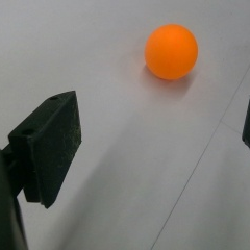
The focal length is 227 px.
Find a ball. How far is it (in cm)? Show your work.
Position in the image: (172, 50)
Edges: (167, 80), (175, 24)
Span in pixels = sqrt((175 - 167)**2 + (80 - 24)**2) = 57 px
Real span ~ 3.9 cm
Depth = focal length * real span / span in pixels = 227 * 3.9 / 57 = 15.5 cm
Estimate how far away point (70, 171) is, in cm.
13.7
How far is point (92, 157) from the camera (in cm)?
14.3
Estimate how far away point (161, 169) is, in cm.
14.8
